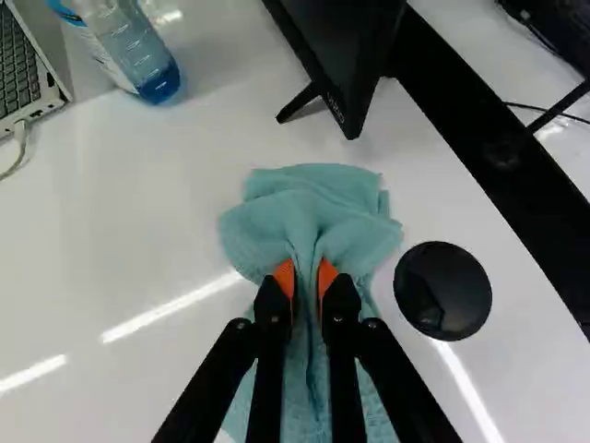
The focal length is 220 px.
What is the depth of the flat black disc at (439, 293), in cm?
21.1
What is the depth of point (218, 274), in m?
0.213
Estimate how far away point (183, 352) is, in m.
0.195
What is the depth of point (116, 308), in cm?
20.6
